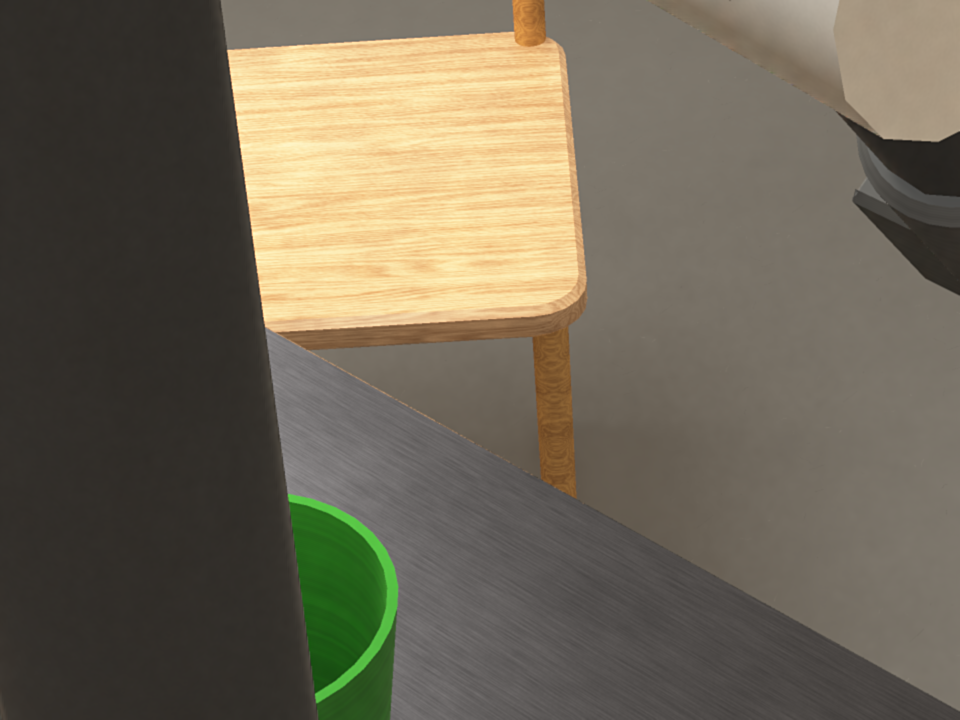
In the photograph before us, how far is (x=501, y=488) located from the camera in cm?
77.4

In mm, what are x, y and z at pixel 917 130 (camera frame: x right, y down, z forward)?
(76, -40, 379)

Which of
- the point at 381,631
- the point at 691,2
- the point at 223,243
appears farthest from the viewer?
the point at 381,631

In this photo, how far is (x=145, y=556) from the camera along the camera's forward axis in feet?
1.03

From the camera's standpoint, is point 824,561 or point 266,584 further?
point 824,561

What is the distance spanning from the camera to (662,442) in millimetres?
2196

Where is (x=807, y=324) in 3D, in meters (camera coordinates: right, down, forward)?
(0.352, -0.038, 2.332)

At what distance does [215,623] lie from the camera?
32.9 centimetres

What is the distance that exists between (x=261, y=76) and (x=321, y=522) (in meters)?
1.34

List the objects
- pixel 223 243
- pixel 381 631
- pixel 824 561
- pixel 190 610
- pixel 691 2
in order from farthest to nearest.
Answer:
1. pixel 824 561
2. pixel 381 631
3. pixel 691 2
4. pixel 190 610
5. pixel 223 243

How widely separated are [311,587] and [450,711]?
3.33 inches

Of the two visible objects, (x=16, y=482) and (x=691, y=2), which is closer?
(x=16, y=482)

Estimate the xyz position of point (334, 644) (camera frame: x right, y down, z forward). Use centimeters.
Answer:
(-4.3, 8.4, 64.0)

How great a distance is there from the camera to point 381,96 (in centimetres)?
187.5

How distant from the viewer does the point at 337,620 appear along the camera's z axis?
63.4 cm

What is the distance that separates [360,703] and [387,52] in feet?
4.61

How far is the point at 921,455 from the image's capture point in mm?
2156

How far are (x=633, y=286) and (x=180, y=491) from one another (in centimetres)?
210.7

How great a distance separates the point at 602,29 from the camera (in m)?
2.85

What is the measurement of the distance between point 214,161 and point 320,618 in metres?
0.36

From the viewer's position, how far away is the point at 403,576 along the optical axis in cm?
74.2

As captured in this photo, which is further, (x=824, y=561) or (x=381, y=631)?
(x=824, y=561)
